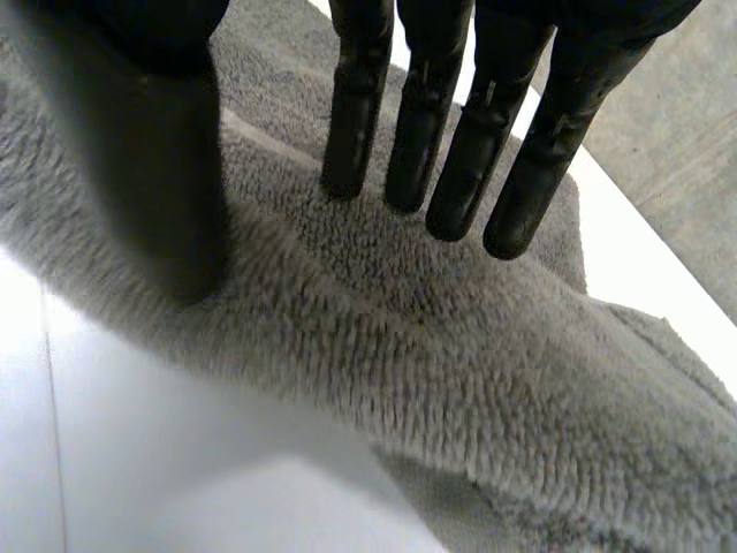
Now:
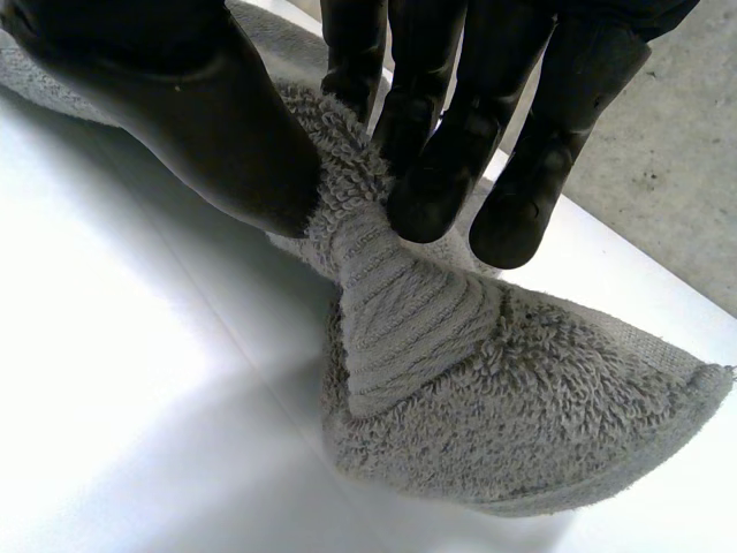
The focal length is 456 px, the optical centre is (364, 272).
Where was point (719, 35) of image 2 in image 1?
out of view
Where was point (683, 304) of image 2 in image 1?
out of view
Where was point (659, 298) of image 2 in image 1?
out of view
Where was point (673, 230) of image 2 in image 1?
out of view
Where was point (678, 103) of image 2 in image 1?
out of view
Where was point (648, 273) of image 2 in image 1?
out of view
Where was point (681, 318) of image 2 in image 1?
out of view
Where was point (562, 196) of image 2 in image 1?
[720, 313]
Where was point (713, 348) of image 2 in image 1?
out of view
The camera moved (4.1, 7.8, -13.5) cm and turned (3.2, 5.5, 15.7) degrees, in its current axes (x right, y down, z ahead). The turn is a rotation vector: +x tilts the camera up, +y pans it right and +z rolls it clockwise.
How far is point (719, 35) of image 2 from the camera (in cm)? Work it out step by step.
Match in image 1: out of view, so can't triangulate
Depth by eye ≈ 47.7 cm
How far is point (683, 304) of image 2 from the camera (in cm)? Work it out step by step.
Match in image 1: out of view, so can't triangulate
Depth by eye ≈ 48.1 cm
